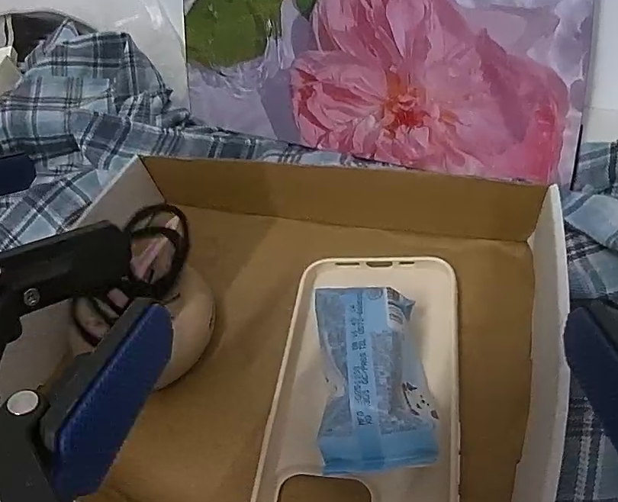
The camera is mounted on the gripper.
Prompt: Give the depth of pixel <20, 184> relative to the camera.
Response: It's roughly 20.1 centimeters from the lens.

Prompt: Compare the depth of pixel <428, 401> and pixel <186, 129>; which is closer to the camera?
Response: Looks like pixel <428, 401>.

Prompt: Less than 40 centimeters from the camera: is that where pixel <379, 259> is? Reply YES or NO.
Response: YES

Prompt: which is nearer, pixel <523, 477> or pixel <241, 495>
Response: The nearer one is pixel <523, 477>.

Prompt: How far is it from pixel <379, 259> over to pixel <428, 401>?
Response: The distance is about 8.1 centimeters.

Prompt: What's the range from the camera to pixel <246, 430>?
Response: 18.9 centimeters from the camera.

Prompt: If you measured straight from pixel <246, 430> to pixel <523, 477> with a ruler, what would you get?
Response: Roughly 11.0 centimeters.

